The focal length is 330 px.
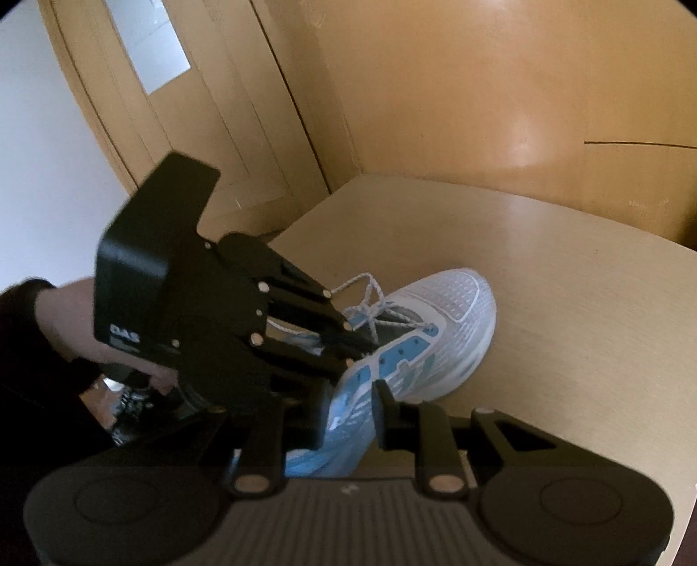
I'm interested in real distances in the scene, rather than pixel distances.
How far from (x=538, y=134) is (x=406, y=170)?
24.2 centimetres

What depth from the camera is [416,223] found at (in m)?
0.447

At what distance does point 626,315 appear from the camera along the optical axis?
235mm

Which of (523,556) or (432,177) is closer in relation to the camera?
(523,556)

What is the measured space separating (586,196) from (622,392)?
0.366 m

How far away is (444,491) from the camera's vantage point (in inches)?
1.96

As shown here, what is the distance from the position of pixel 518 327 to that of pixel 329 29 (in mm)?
515

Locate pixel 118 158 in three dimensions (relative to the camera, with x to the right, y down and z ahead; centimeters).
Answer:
(-86.7, -49.3, 97.3)

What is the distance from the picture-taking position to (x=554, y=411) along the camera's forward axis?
208mm

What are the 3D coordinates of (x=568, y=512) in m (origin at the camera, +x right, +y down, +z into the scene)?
(0.039, 0.039, 0.037)

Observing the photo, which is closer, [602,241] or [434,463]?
[434,463]

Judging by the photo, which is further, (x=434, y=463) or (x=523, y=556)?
(x=434, y=463)

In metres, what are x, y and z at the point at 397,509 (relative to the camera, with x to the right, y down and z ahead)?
(0.008, 0.038, 0.046)

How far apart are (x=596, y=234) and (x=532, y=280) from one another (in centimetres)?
12.7

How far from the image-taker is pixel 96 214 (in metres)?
1.016

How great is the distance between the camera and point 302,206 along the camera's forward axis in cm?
111.8

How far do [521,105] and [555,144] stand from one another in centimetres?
7.9

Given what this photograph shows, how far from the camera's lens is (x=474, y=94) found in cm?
40.1

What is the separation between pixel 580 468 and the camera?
0.160 ft

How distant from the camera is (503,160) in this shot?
0.453 meters

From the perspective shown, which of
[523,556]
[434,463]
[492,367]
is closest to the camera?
[523,556]

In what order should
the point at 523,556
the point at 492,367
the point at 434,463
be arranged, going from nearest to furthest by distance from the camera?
1. the point at 523,556
2. the point at 434,463
3. the point at 492,367

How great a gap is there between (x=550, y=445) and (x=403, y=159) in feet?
1.811
